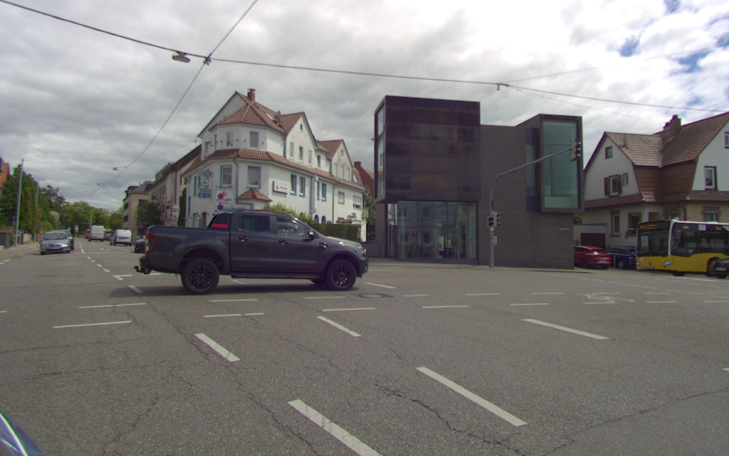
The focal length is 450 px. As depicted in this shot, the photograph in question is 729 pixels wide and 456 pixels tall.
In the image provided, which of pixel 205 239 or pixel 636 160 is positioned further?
pixel 636 160

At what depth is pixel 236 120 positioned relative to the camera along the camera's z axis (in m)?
37.1

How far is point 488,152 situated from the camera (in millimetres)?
28415

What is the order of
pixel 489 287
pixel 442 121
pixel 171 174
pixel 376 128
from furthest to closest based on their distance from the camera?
pixel 171 174, pixel 376 128, pixel 442 121, pixel 489 287

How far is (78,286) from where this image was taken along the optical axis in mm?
11312

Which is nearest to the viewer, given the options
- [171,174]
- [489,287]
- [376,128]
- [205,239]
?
[205,239]

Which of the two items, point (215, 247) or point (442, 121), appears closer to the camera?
point (215, 247)

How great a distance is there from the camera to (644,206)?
32018 millimetres

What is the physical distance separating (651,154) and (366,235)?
39.1m

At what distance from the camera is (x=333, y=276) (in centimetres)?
1084

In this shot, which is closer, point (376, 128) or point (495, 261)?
point (495, 261)

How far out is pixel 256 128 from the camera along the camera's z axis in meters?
36.9

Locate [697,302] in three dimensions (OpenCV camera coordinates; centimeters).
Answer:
(825, 179, 1114)

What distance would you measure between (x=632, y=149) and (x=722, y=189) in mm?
6279

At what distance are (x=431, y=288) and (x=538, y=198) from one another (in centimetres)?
1929

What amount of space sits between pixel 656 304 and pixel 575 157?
38.8 feet

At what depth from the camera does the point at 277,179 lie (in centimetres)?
3827

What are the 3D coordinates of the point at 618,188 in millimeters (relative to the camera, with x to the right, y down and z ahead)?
(19625, -2954, 34524)

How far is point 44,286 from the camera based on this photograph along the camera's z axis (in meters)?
11.1

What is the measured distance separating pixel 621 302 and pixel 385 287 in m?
5.69

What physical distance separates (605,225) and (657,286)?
71.9ft

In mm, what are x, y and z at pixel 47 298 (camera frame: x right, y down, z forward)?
(-6317, 1355, 9099)

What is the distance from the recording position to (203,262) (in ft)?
31.5
